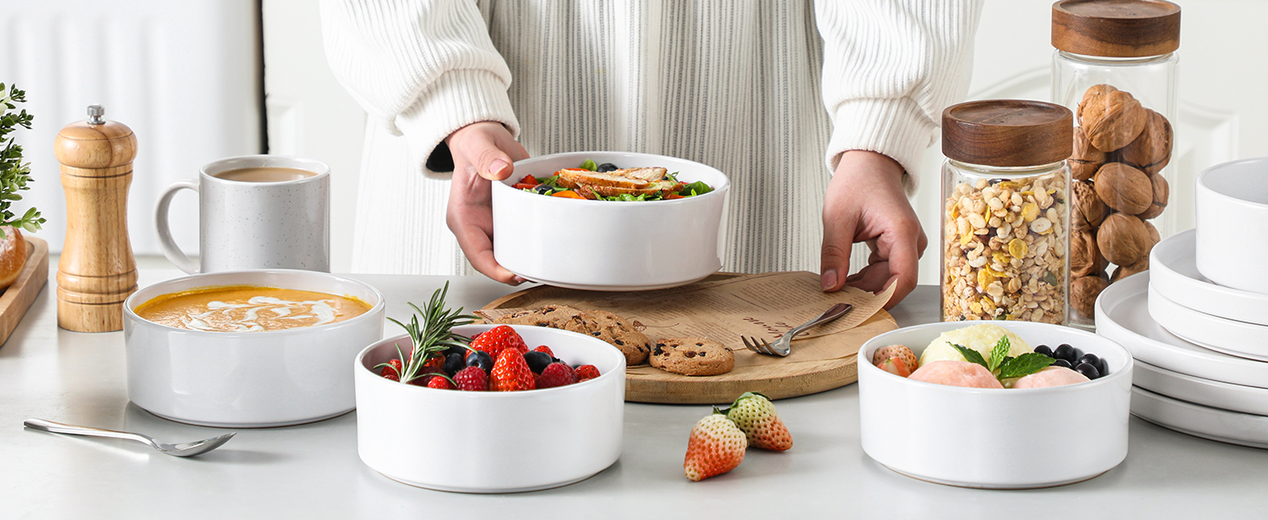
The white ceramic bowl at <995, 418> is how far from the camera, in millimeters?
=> ~1024 millimeters
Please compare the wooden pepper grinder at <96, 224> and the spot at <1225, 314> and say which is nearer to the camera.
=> The spot at <1225, 314>
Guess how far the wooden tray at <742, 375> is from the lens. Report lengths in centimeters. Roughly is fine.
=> ~120 centimeters
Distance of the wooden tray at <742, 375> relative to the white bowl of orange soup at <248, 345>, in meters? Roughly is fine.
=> ~0.33 meters
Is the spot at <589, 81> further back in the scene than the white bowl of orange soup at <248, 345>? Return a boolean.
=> True
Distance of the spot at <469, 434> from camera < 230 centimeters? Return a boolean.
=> True
